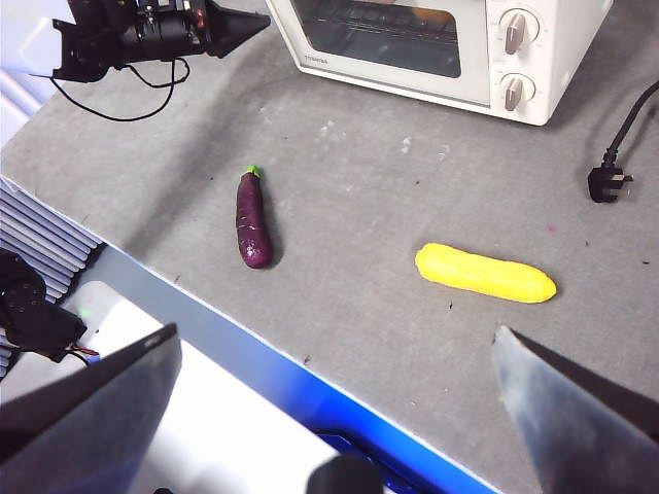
Operator: please estimate depth for the spot at pixel (566, 310)
(Unit: centimetres) Answer in a sentence.
Robot: Looking through the camera, the spot at pixel (566, 310) is about 44.0 centimetres away.
Operator: From the camera, how far is the spot at pixel (215, 359)? (Unit: centimetres) Answer in a sentence.
Robot: From the lens, the spot at pixel (215, 359) is about 52.6 centimetres away.
Operator: The spot at pixel (37, 238) — depth? (Unit: centimetres) Answer in a sentence.
Robot: The spot at pixel (37, 238) lies at roughly 148.2 centimetres from the camera.
Operator: Which one's further back, the spot at pixel (444, 266) or the spot at pixel (46, 134)? Answer in a sentence.
Robot: Of the pair the spot at pixel (444, 266) and the spot at pixel (46, 134), the one farther out is the spot at pixel (46, 134).
Operator: With the spot at pixel (123, 375) as zero, what's the depth of the spot at pixel (536, 51)? (Unit: centimetres) Answer in a sentence.
Robot: Measured from the camera, the spot at pixel (536, 51) sits behind the spot at pixel (123, 375) by 33.7 centimetres.
